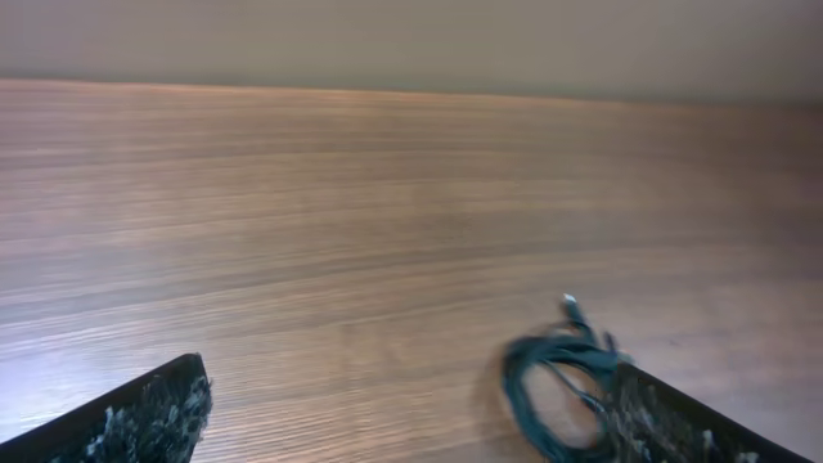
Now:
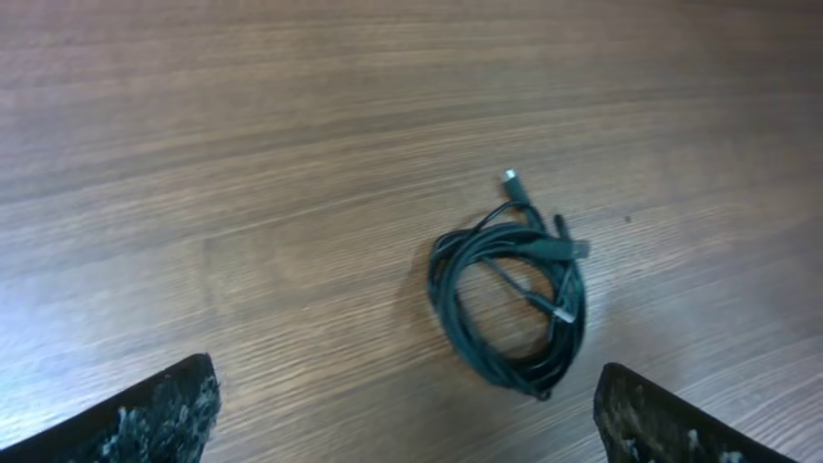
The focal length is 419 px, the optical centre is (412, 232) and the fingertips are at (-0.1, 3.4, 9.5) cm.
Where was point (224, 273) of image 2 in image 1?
[356, 349]
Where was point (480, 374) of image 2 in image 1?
[541, 454]
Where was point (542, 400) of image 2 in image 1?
out of view
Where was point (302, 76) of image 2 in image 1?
[417, 217]
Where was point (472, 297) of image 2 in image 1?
[536, 392]
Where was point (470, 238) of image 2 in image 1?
[535, 344]
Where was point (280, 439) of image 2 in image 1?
out of view
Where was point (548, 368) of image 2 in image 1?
[600, 459]
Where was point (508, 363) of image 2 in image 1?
[566, 449]
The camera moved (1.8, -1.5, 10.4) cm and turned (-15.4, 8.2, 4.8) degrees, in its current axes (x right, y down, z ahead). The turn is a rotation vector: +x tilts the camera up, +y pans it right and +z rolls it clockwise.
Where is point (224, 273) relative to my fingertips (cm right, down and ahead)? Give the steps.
Same point in image 1: (356, 349)
Lens distortion: small
With the camera's turn undone = (356, 349) rotated by (15.4, -8.2, -4.8) degrees = (302, 242)
Disparity in x = 302 − 224 = 78 px
Pixels from centre = 302 − 412 = -110 px
Depth = (focal length × move right − pixels from centre × move ahead) / disparity = (419 × 1.8 − (-110) × 10.4) / 78 = (754.2 − (-1144)) / 78 = 1898.2 / 78 = 24.3 cm
Right of the camera = (x − centre x) × depth / focal length = (224 − 412) × 24.3 / 419 = -10.9 cm
Down from the camera = (y − centre y) × depth / focal length = (273 − 232) × 24.3 / 419 = 2.4 cm
Offset = (right, down, depth) − fingertips = (-10.9, 2.4, 24.3) − (-0.1, 3.4, 9.5) = (-10.8, -1.0, 14.8) cm
Between the fingers? no
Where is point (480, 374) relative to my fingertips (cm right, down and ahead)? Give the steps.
Same point in image 1: (541, 454)
Lens distortion: small
With the camera's turn undone = (541, 454) rotated by (15.4, -8.2, -4.8) degrees = (480, 313)
Disparity in y = 313 − 374 = -61 px
Pixels from centre = 313 − 232 = 81 px
Depth = (focal length × move down − pixels from centre × move ahead) / disparity = (419 × (-1.5) − 81 × 10.4) / (-61) = (-628.5 − 842.4) / (-61) = -1470.9 / (-61) = 24.1 cm
Right of the camera = (x − centre x) × depth / focal length = (480 − 412) × 24.1 / 419 = 3.9 cm
Down from the camera = (y − centre y) × depth / focal length = (374 − 232) × 24.1 / 419 = 8.2 cm
Offset = (right, down, depth) − fingertips = (3.9, 8.2, 24.1) − (-0.1, 3.4, 9.5) = (4.0, 4.8, 14.6) cm
Between the fingers? no
